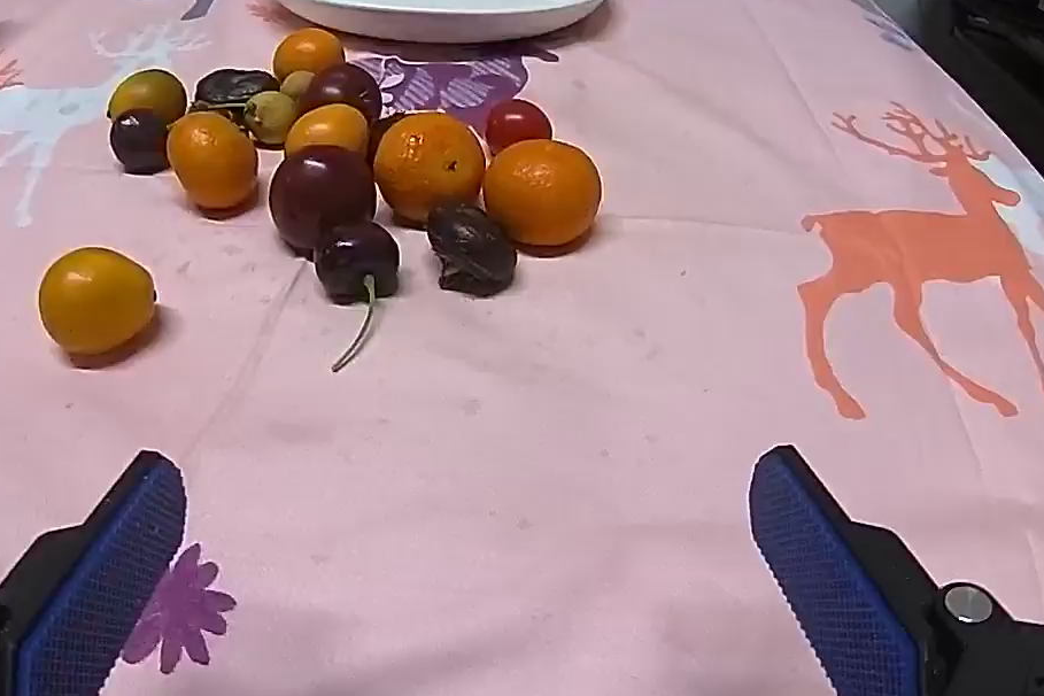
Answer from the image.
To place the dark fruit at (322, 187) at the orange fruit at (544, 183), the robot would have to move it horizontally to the right in the image.
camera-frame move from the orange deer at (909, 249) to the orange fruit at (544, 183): 172 mm left, 24 mm up and 18 mm back
